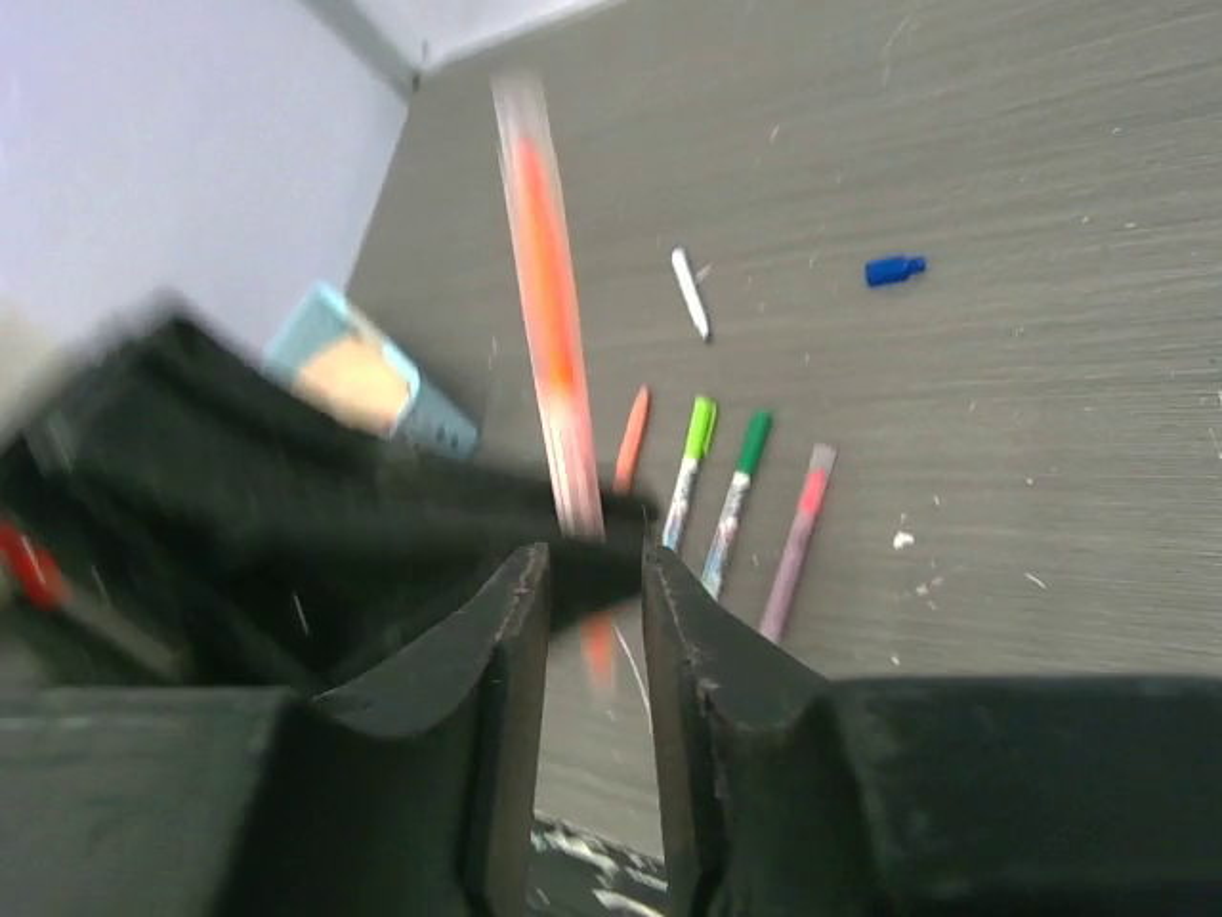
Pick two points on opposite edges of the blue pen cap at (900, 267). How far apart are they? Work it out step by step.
Physical size ≈ 3.3 cm
Edges: (866, 274), (924, 263)
Size in pixels = sqrt((924 - 866)^2 + (274 - 263)^2) = 59 px
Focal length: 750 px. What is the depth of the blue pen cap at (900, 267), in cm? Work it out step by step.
Depth = focal length * physical size / size in pixels = 750 * 3.3 / 59 = 41.9 cm
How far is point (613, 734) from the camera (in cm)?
44.8
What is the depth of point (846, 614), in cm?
39.9
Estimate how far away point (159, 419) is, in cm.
13.9
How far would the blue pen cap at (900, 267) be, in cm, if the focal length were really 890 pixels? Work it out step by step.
Depth = focal length * physical size / size in pixels = 890 * 3.3 / 59 = 49.8 cm
